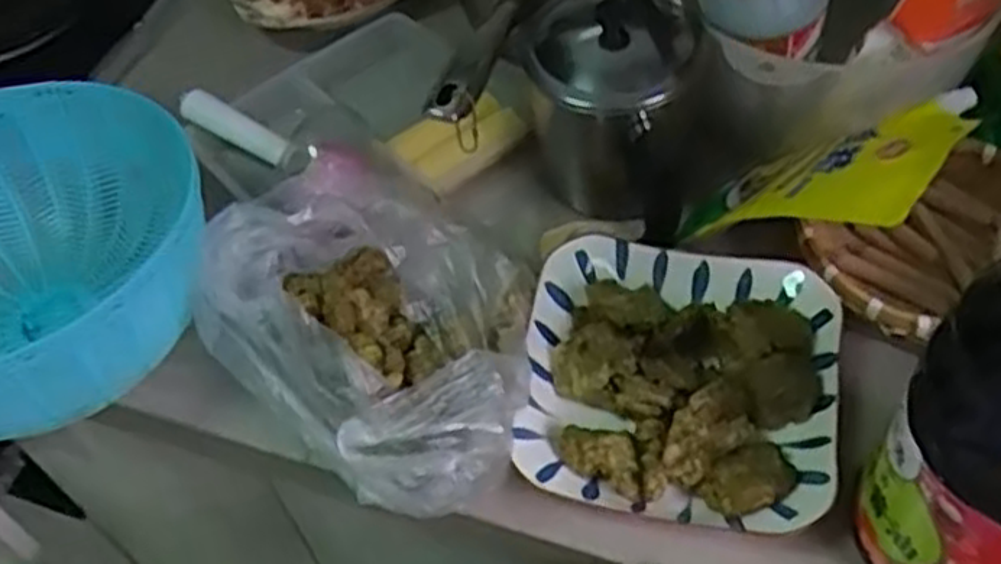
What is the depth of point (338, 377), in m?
0.535
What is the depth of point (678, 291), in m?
0.551
